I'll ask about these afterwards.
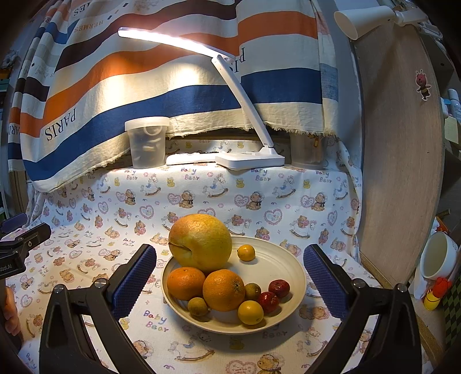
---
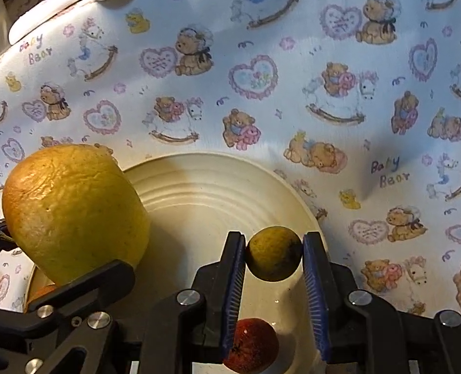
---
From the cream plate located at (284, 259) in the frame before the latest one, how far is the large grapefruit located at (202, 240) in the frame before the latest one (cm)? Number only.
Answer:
14.0
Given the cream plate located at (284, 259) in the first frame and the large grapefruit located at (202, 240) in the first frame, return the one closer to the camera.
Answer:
large grapefruit
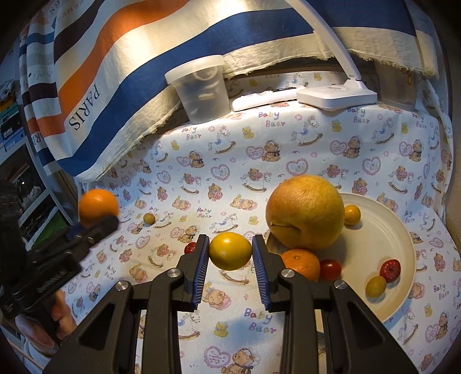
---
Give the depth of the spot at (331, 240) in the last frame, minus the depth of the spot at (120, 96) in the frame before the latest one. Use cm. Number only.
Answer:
-6.8
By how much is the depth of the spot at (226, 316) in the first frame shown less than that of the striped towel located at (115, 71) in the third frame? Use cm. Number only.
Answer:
2.9
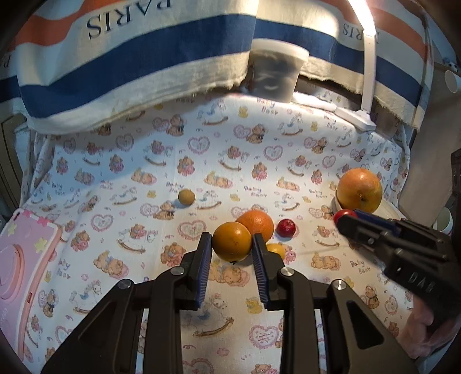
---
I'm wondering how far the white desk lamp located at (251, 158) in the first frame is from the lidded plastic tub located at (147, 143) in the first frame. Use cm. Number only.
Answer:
21.3
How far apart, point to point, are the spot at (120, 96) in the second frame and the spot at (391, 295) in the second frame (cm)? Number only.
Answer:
23.3
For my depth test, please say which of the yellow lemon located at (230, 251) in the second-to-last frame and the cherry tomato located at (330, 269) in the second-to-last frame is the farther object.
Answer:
cherry tomato
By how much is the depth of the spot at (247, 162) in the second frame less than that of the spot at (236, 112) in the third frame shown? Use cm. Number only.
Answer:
9.0
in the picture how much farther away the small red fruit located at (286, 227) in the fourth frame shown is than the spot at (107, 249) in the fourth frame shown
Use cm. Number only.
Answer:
5.0
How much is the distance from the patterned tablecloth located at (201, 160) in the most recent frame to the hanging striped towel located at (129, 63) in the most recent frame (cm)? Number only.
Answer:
20.0
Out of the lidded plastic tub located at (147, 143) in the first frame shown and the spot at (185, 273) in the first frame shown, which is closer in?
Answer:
spot at (185, 273) in the first frame shown
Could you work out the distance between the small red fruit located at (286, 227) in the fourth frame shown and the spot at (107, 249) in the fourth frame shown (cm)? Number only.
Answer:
22.6
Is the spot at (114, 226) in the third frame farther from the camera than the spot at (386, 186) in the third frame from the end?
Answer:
nope
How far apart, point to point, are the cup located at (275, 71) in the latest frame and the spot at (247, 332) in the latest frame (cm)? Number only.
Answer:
34.6
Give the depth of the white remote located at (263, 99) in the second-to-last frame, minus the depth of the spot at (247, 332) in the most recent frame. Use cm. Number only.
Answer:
13.6
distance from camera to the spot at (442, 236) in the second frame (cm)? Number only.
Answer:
15.6
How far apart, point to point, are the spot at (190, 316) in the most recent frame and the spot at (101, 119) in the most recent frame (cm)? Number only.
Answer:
25.6
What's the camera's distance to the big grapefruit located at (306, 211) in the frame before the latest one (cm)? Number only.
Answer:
14.7
